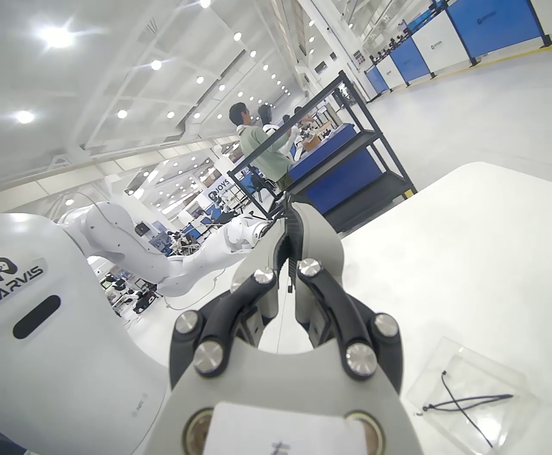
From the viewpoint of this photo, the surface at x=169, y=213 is 538.8 centimetres away.
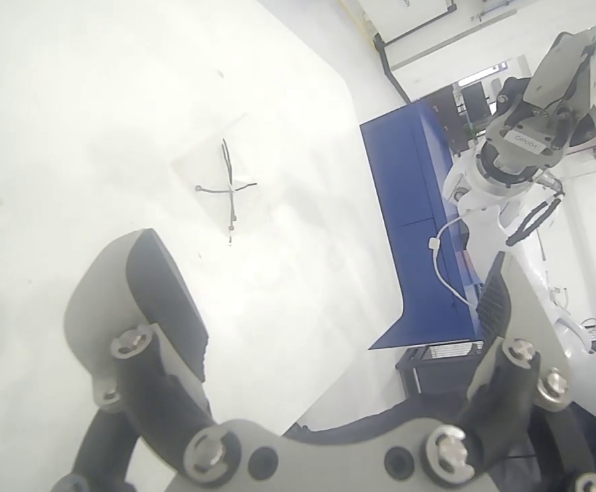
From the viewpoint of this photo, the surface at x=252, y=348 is 33.5 centimetres away.
